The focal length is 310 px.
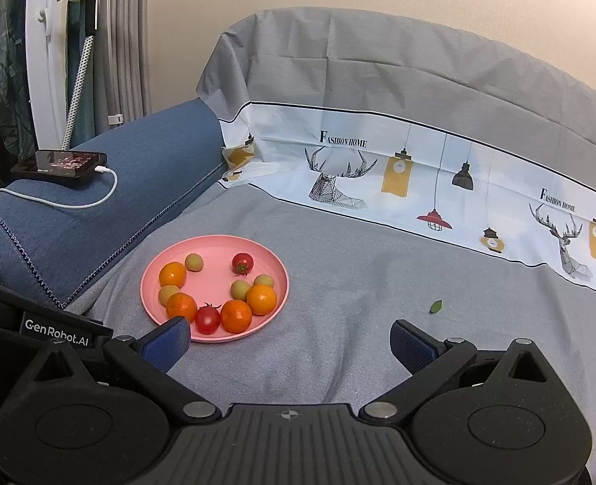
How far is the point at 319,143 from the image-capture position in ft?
2.30

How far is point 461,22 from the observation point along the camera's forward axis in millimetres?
570

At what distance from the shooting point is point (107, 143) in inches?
16.61

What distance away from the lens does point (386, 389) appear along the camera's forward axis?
29.5 centimetres

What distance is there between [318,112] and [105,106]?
62.4cm

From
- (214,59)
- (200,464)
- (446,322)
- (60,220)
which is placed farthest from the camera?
(214,59)

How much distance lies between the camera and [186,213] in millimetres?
532

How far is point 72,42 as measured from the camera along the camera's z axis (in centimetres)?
58.8

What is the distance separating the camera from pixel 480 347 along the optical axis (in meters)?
0.34

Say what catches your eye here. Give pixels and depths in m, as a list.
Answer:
- small green scrap (436, 307): 0.406 m
- grey sofa cover (376, 269): 0.467 m

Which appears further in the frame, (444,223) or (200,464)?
(444,223)

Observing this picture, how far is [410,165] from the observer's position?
65.8 centimetres

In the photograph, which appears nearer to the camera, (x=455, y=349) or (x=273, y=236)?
(x=455, y=349)

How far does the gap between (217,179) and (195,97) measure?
0.47 m

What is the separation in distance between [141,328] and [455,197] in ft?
2.18

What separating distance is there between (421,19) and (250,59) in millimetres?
463

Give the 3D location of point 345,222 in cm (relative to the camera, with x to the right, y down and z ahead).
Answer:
(8.9, -3.6, 56.8)

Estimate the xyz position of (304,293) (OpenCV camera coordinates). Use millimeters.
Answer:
(9, 69, 413)
